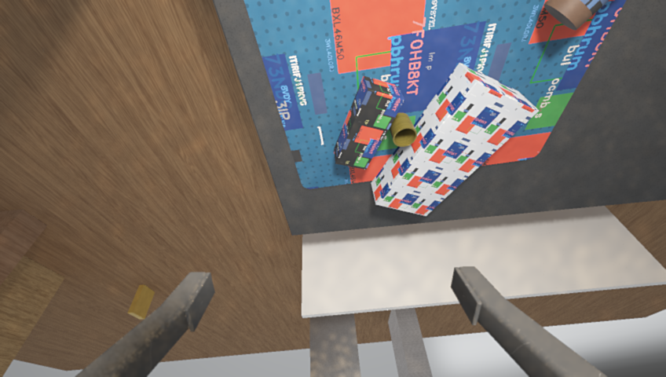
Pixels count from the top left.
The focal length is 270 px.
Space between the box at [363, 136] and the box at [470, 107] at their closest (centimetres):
4.6
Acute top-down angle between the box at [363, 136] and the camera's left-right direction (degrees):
72
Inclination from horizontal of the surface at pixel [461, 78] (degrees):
90
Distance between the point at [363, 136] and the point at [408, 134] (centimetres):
7.4
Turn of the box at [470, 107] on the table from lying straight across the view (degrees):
67
